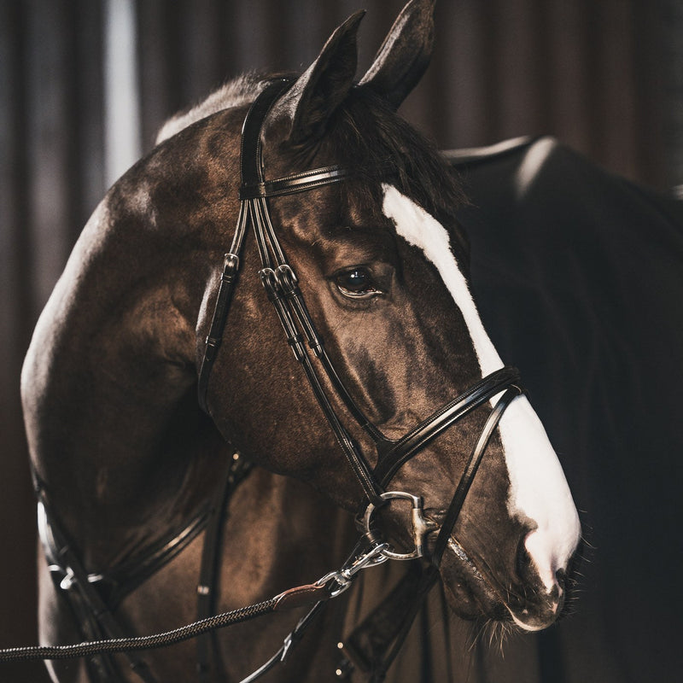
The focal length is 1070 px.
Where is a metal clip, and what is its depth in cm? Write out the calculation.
Location: (353, 569)
Edges: (327, 588), (388, 545)
Span in the image = √((388 − 327)² + (588 − 545)²) = 75 px
Real span ≈ 7.7 cm
Depth = focal length × real span ÷ span in the image = 1070 × 7.7 ÷ 75 = 109.9 cm
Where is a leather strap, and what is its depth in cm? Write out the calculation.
Location: (442, 422)
Edges: (374, 473), (516, 369)
Span in the image = √((516 − 374)² + (473 − 369)²) = 176 px
Real span ≈ 17.2 cm
Depth = focal length × real span ÷ span in the image = 1070 × 17.2 ÷ 176 = 104.6 cm
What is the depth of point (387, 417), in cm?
107.4
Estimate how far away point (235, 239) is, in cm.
112.4
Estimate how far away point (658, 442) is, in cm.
138.5
